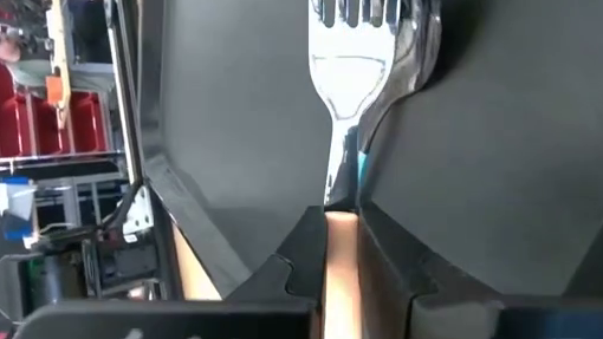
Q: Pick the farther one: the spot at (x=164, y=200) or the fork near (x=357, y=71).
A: The more distant is the spot at (x=164, y=200).
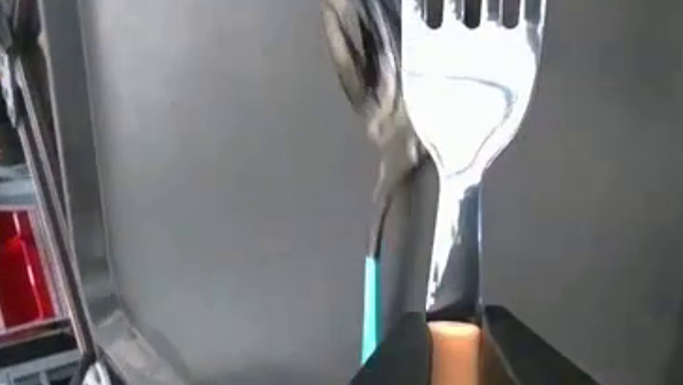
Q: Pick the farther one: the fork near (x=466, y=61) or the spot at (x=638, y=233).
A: The more distant is the spot at (x=638, y=233).
